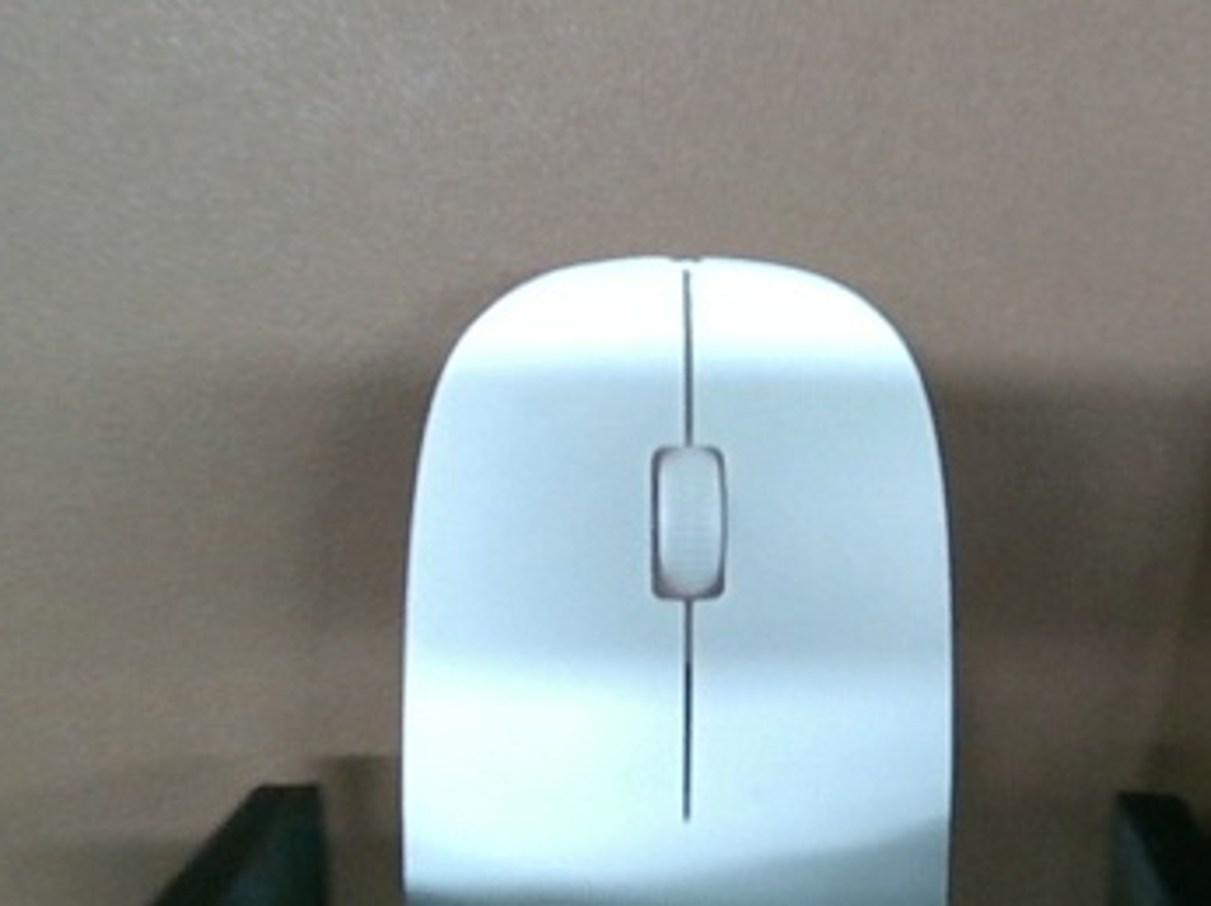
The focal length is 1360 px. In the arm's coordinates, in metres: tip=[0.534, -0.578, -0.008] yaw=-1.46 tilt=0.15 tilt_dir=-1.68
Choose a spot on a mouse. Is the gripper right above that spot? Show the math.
Mouse: at (680, 683)
Spot straight below the gripper: (720, 825)
Offset right in the image ~ -0.004 m
Offset up in the image ~ 0.025 m
Image right, in the arm's axes = (cos(yaw), sin(yaw)) = (cos(-1.46), sin(-1.46)) = (0.111, -0.994)
Image up, in the arm's axes = (-sin(yaw), cos(yaw)) = (0.994, 0.111)
Move = offset right * image right + offset up * image up = -0.004 * (0.111, -0.994) + 0.025 * (0.994, 0.111) = (0.024, 0.007) m
New position = tip + move = (0.534, -0.578) + (0.024, 0.007) = (0.558, -0.571) m
Distance to move = sqrt(0.024**2 + 0.007**2) = 0.025 m
Lined up (within 0.02 m)? 0.025 >= 0.02, so no
